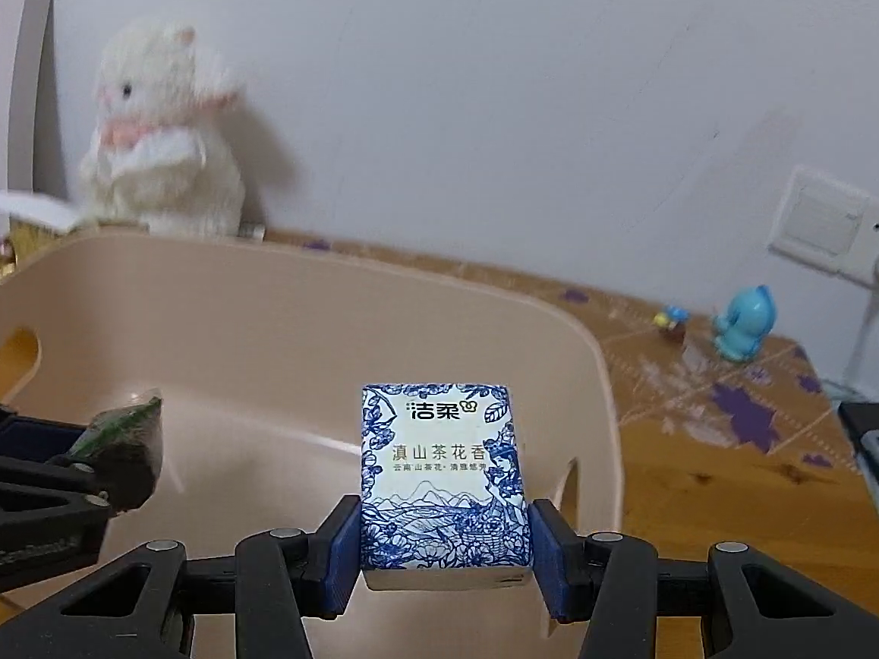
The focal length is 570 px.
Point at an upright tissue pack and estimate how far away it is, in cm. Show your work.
Position in the image: (442, 474)
Endpoints: (360, 477), (521, 475)
Apparent span = √((521 - 360)² + (477 - 475)²) = 161 px
Real span ≈ 4.0 cm
Depth = focal length × real span / apparent span = 570 × 4.0 / 161 = 14.2 cm
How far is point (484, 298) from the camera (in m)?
0.264
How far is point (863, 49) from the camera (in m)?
0.341
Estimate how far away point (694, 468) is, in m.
0.356
